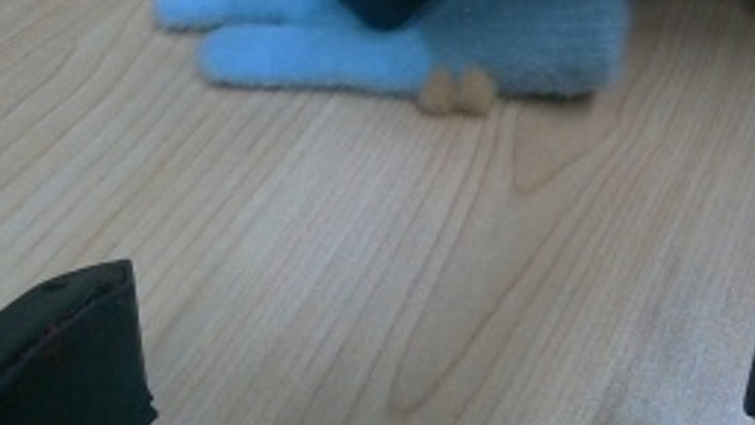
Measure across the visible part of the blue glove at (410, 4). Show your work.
Physical size: about 12.4 cm
Opposite edges: (157, 4), (626, 4)
Size in the image = 626 - 157 = 469 px
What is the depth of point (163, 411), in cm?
12.0
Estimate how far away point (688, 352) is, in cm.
12.3
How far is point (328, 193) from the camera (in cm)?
14.7
